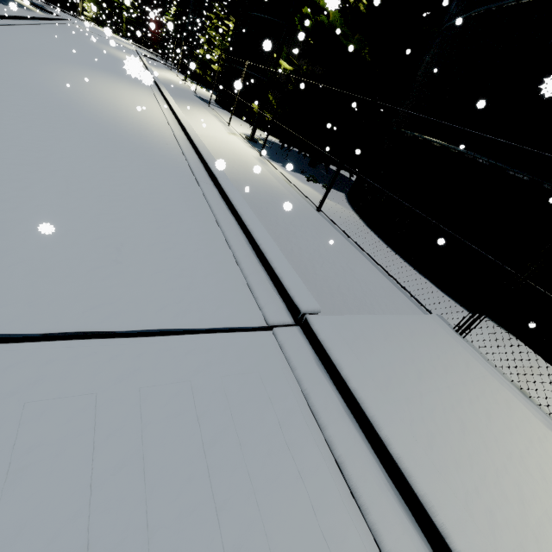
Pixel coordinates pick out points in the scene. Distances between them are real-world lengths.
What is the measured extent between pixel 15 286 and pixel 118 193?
262 cm

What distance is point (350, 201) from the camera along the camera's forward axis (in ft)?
37.4

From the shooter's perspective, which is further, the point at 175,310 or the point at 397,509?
the point at 175,310

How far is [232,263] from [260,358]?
1776mm

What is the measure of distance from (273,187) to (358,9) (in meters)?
11.3

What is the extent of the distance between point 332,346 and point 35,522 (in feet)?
8.64

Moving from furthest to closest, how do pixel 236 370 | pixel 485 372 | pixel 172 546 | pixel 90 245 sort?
pixel 485 372
pixel 90 245
pixel 236 370
pixel 172 546

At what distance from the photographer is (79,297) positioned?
272cm

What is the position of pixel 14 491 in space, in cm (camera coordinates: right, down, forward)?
(-146, 120, 154)

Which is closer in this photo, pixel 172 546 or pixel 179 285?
pixel 172 546

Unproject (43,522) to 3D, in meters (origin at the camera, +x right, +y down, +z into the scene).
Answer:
(-1.26, 1.33, 1.49)

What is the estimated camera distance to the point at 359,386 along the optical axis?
283 centimetres

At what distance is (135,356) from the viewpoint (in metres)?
2.45

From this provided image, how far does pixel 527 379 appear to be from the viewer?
4.53m

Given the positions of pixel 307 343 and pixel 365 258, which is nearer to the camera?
pixel 307 343

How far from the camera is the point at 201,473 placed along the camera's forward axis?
195 cm

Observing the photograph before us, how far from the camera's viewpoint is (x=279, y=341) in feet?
10.8

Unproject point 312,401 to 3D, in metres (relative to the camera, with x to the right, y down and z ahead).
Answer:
(0.36, 1.25, 2.74)

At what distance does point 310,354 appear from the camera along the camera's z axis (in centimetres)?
327

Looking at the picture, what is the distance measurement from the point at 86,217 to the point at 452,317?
648 cm

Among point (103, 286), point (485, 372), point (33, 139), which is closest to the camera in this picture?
point (103, 286)

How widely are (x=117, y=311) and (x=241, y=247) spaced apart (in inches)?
90.7

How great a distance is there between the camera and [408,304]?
5469 mm
